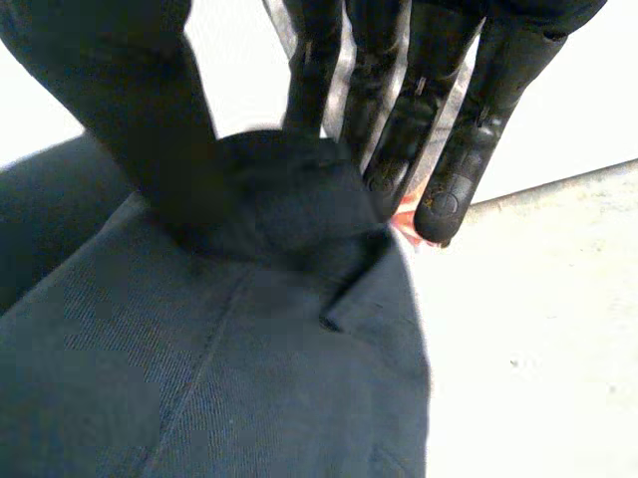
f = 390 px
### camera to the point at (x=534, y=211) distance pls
76.0 centimetres

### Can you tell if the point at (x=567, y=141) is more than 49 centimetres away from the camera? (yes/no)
Yes

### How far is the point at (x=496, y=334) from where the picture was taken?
64.3 centimetres

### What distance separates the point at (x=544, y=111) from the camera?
69.6 centimetres

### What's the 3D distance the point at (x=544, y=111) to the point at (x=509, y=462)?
57.6 centimetres

